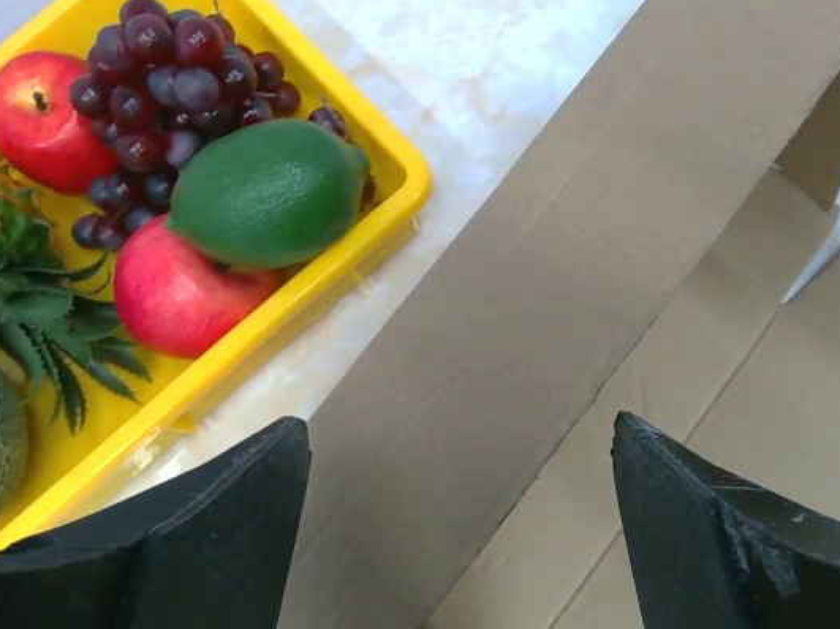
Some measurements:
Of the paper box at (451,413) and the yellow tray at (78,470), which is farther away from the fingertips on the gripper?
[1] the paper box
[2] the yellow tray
[2]
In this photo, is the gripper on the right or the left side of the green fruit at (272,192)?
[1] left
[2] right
[2]
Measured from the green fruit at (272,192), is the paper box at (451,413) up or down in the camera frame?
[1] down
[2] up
[1]
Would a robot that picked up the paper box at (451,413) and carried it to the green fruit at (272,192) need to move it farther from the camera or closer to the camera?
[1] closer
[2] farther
[2]
